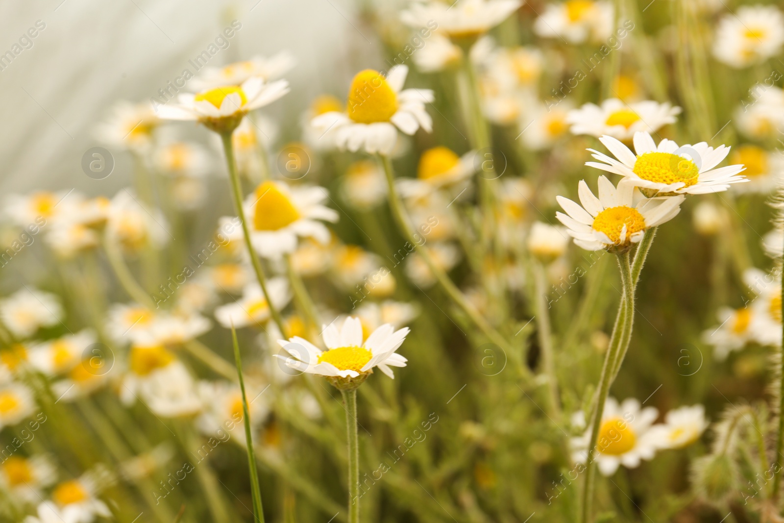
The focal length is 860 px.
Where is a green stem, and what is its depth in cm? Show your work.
Position in the image: (438, 270)
Opposite edges: (380, 155), (526, 378)
Size in pixels = √((526 - 380)² + (378 - 155)²) = 267 px
Physical size ≈ 6.4 cm
Distance from the camera = focal length × physical size / size in pixels = 860 × 6.4 / 267 = 20.6 cm
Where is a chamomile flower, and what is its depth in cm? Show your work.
Position in the image: (669, 166)
Opposite edges: (592, 155), (746, 179)
Size in pixels = √((746 - 592)² + (179 - 155)²) = 156 px
Physical size ≈ 2.6 cm
Distance from the camera = focal length × physical size / size in pixels = 860 × 2.6 / 156 = 14.3 cm
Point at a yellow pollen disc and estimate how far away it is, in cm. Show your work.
Position in the image: (666, 168)
Opposite edges: (634, 164), (698, 173)
Size in pixels = √((698 - 634)² + (173 - 164)²) = 65 px
Physical size ≈ 1.1 cm
Distance from the camera = focal length × physical size / size in pixels = 860 × 1.1 / 65 = 14.6 cm
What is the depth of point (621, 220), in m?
0.14
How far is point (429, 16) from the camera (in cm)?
22.8
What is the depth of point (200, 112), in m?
0.17
